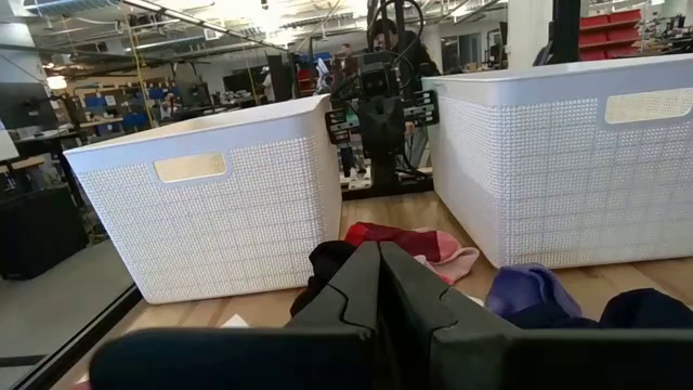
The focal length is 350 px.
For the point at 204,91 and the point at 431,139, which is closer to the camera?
the point at 431,139

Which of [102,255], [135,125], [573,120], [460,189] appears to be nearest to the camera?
[573,120]

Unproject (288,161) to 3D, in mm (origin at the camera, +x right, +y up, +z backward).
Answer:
(-65, 39, -379)

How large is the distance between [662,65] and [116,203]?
22.75 inches

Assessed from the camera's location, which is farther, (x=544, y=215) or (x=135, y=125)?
(x=135, y=125)

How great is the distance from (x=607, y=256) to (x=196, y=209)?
475 mm

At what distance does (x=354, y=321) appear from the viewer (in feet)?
0.197

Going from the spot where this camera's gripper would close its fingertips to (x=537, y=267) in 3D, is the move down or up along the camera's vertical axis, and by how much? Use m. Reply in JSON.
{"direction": "down", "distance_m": 0.047}

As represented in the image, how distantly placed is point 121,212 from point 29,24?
18.648 ft

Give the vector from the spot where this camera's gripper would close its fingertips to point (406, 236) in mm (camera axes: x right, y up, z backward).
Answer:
(65, -31, -348)

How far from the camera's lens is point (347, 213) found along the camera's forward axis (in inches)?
26.80

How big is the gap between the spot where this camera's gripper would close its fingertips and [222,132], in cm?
30.9

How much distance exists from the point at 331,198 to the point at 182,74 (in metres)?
5.612

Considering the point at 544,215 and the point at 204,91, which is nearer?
the point at 544,215

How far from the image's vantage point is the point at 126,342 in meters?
0.034

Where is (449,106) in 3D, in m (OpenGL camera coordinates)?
(0.134, 0.121, -0.465)

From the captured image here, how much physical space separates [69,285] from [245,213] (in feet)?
9.438

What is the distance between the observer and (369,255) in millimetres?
94

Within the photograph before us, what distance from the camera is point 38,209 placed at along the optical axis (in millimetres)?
2782

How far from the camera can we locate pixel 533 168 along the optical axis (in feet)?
1.161

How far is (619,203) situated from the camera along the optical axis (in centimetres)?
36.9

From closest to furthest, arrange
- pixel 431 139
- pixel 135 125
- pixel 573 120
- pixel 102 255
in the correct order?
pixel 573 120 < pixel 431 139 < pixel 102 255 < pixel 135 125

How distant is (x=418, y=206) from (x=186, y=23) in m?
5.601

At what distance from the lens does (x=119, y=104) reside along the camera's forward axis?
4862mm

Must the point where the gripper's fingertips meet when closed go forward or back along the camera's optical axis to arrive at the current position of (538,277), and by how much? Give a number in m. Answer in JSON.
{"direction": "forward", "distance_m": 0.213}

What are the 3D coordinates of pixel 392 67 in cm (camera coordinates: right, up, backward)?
(7.1, 21.2, -57.0)

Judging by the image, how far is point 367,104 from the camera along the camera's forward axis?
551 mm
